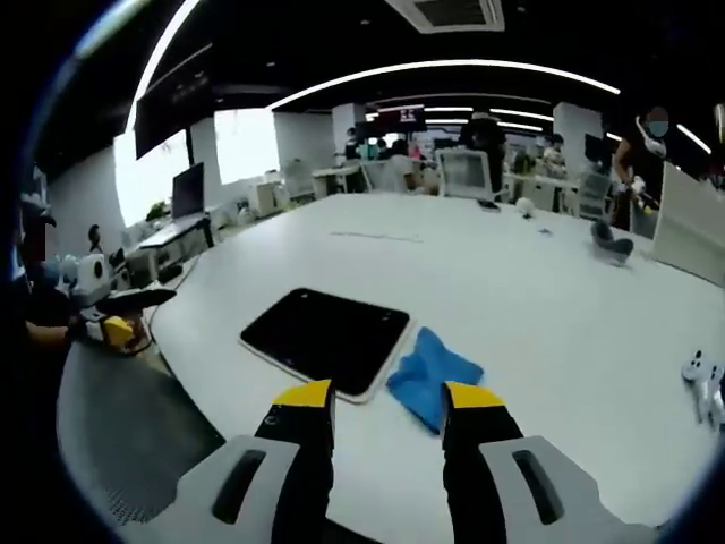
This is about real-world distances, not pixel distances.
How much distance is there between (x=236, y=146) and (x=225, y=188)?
0.98m

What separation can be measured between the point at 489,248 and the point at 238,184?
17.379 feet

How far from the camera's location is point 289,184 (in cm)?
333.0

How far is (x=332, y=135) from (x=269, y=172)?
2.99 m

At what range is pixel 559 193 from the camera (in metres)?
2.06

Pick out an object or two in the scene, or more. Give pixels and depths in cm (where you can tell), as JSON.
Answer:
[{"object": "blue cleaning cloth", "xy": [432, 375], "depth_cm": 24.0}, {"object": "flat dark mirror", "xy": [326, 337]}, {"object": "large white table", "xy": [566, 295], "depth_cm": 35.0}]

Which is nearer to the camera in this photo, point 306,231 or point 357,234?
point 357,234

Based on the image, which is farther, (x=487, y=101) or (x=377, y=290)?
(x=487, y=101)

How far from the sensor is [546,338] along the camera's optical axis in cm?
27.4

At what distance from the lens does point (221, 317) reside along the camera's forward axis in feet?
1.23

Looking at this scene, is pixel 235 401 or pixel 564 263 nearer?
pixel 235 401

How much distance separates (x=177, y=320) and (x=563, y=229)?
1.17 meters

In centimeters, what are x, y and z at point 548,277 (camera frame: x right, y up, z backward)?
(36.3, 0.1, -41.1)

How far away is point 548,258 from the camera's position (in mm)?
481

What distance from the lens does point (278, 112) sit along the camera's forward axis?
14.535ft

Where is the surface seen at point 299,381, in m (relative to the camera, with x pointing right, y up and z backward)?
(-0.091, -0.124, -0.259)

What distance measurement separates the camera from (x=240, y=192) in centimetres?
436.5

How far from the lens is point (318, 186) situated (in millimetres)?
3585
